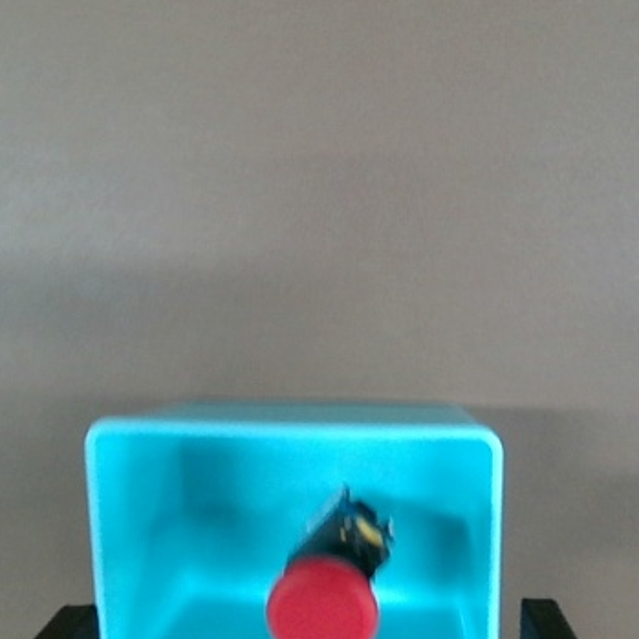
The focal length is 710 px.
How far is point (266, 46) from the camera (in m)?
0.290
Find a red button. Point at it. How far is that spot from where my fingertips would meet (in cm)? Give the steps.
Where the fingertips would meet: at (314, 618), depth ≈ 16.4 cm
Red button: at (323, 606), depth ≈ 23.7 cm
Ahead = object depth - fingertip depth = 23.7 - 16.4 = 7.3 cm
Right of the fingertips ≈ -0.2 cm
Down from the fingertips ≈ 2.4 cm
Straight-line distance = √(ahead² + right² + down²) = √(7.3² + (-0.2)² + 2.4²) = 7.7 cm
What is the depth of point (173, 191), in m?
0.302
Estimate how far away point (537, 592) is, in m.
0.311
